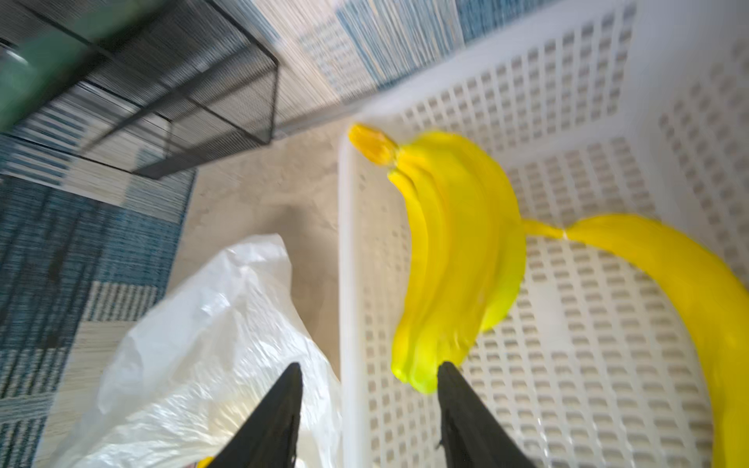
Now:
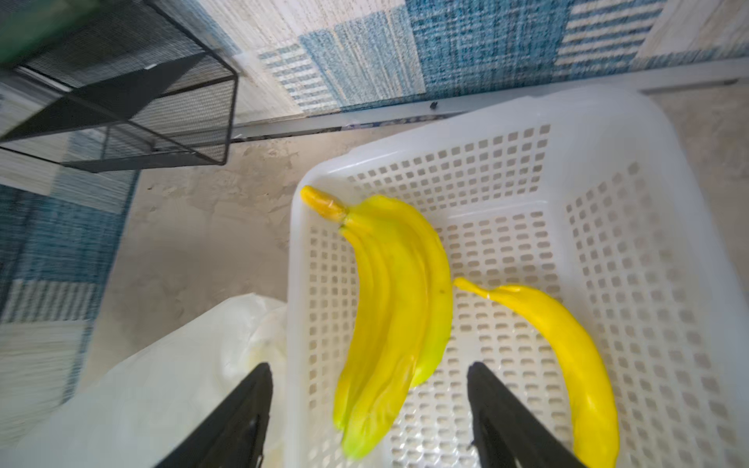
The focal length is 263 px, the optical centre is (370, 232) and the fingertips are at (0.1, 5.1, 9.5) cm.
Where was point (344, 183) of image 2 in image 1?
[391, 125]
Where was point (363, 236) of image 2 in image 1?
[416, 179]
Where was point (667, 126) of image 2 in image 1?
out of view
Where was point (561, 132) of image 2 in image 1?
[647, 15]
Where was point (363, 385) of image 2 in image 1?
[429, 316]
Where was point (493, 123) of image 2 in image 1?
[561, 16]
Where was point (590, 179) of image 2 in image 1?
[693, 71]
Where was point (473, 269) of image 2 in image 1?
[542, 213]
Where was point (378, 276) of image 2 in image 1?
[434, 215]
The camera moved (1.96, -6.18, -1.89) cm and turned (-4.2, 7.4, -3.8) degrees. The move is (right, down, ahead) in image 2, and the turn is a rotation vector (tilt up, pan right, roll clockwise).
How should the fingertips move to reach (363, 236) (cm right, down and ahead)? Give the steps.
Same point in image 1: (416, 179)
Lens distortion: small
Without the rotation = (416, 179) rotated by (4.2, -7.4, 3.8) degrees = (386, 162)
Disparity in y = 162 − 236 = -74 px
Pixels from centre = 162 − 232 = -70 px
Depth = (focal length × move down − pixels from centre × move ahead) ÷ disparity = (263 × (-6.18) − (-70) × (-1.89)) ÷ (-74) = (-1625.34 − 132.3) ÷ (-74) = -1757.64 ÷ (-74) = 23.8 cm
Right of the camera = (x − centre x) × depth ÷ focal length = (363 − 370) × 23.8 ÷ 263 = -0.6 cm
Down from the camera = (y − centre y) × depth ÷ focal length = (236 − 232) × 23.8 ÷ 263 = 0.4 cm
Offset = (right, down, depth) − fingertips = (-0.6, 0.4, 23.8) − (0.1, 5.1, 9.5) = (-0.7, -4.7, 14.3) cm
Between the fingers? no
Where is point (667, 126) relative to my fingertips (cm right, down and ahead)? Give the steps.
Same point in image 1: out of view, so can't triangulate
Estimated depth ≈ 16.3 cm
Right of the camera ≈ 18.5 cm
Down from the camera ≈ -6.1 cm
Offset = (right, down, depth) − fingertips = (18.5, -6.1, 16.3) − (0.1, 5.1, 9.5) = (18.4, -11.2, 6.8) cm
Between the fingers? no
